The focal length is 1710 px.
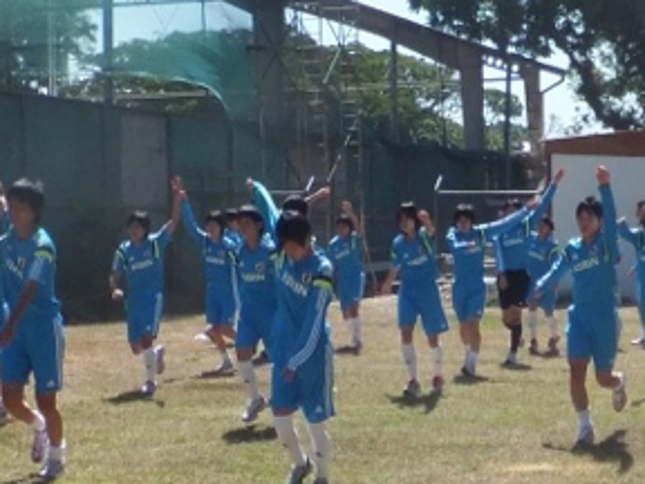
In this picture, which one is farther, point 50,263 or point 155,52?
point 155,52

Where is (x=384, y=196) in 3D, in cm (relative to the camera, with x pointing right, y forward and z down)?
(154, 4313, -116)

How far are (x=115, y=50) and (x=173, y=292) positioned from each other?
5.09 m

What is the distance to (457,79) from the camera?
5185cm

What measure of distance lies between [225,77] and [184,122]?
2.06 m

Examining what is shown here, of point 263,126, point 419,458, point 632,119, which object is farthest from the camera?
point 632,119

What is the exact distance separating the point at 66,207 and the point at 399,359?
12716 mm

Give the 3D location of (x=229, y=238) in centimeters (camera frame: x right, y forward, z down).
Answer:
(-96, 1761, -3)

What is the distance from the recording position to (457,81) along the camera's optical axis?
52074mm

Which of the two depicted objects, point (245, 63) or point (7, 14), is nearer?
point (7, 14)

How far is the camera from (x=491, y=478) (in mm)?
11128

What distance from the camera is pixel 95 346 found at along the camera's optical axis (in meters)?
23.4

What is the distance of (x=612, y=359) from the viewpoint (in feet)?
42.7

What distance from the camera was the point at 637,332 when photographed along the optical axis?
25030 millimetres

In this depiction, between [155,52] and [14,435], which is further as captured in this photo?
[155,52]

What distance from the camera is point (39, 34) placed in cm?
3158

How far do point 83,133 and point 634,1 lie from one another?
22.9 m

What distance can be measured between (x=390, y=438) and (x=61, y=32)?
812 inches

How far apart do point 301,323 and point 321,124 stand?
1167 inches

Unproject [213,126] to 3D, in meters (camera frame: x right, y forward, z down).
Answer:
(-2.30, 36.17, -2.45)

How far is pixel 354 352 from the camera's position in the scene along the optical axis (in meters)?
21.4

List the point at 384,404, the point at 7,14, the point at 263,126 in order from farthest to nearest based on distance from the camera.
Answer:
the point at 263,126 → the point at 7,14 → the point at 384,404

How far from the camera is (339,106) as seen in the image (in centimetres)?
4025
